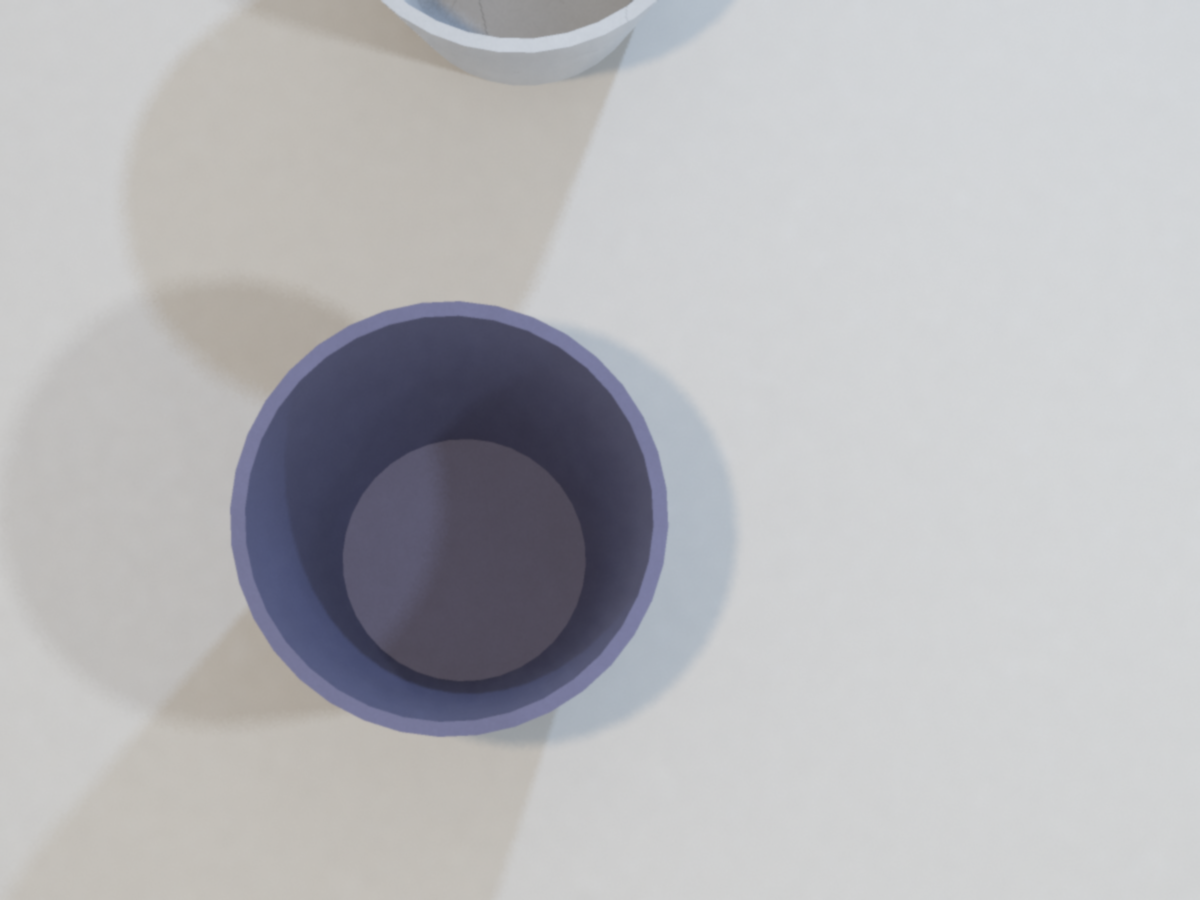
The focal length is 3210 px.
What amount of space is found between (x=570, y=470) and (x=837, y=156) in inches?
4.00

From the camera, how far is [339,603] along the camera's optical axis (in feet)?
2.357

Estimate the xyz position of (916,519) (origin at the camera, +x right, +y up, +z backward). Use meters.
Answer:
(0.073, -0.016, -0.740)

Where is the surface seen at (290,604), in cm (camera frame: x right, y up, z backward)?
(-6.4, -3.2, -66.6)

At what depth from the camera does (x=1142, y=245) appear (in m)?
0.748

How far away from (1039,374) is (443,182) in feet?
0.478

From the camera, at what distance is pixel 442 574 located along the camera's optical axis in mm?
733

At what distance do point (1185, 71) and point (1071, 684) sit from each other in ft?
0.482

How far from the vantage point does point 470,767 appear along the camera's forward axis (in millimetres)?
732

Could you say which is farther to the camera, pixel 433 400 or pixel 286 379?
pixel 433 400

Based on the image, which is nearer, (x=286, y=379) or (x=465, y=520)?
(x=286, y=379)

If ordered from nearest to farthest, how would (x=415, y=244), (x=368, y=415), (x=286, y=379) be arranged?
(x=286, y=379), (x=368, y=415), (x=415, y=244)

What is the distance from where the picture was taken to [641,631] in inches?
28.98

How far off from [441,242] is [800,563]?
11.2 cm

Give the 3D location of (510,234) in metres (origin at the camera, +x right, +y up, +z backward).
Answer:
(-0.021, 0.050, -0.747)

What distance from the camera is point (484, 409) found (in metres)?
0.712

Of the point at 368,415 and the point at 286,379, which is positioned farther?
the point at 368,415

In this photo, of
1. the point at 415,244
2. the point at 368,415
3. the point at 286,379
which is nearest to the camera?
the point at 286,379

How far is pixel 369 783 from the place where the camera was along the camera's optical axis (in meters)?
0.731

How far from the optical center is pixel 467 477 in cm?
73.6

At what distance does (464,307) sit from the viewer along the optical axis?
0.648 metres

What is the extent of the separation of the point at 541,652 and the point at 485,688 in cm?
2.9

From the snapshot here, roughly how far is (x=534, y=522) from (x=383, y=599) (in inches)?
1.52
